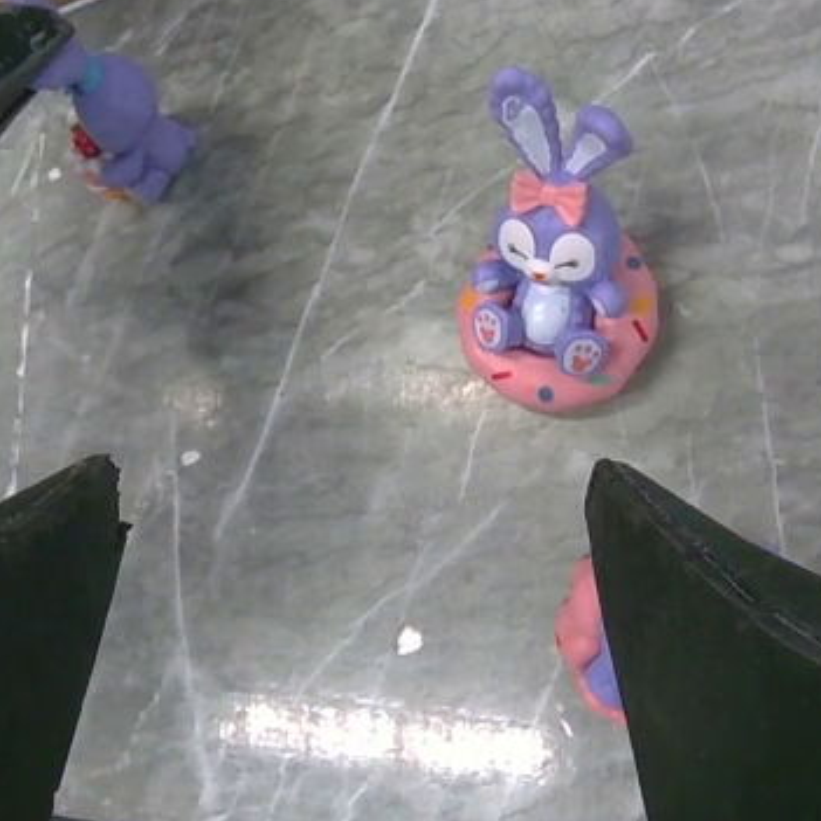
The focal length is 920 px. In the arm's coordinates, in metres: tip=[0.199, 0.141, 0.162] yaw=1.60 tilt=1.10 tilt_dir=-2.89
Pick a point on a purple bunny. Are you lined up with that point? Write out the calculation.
Purple bunny: at (557, 235)
Where the gripper would land if lowered straight down: (568, 506)
Error right in the picture ≈ 0.010 m
Error up in the picture ≈ 0.074 m
Picture right, in the arm's axes = (cos(yaw), sin(yaw)) = (cos(1.60), sin(1.60)) = (-0.029, 1.000)
Picture up, in the arm's axes = (-sin(yaw), cos(yaw)) = (-1.000, -0.029)
Move = error right * picture right + error up * picture up = 0.010 * (-0.029, 1.000) + 0.074 * (-1.000, -0.029) = (-0.074, 0.008) m
New position = tip + move = (0.199, 0.141) + (-0.074, 0.008) = (0.125, 0.149) m
Distance to move = sqrt((-0.074)^2 + 0.008^2) = 0.074 m
Lined up (within 0.02 m)? 0.074 >= 0.02, so no
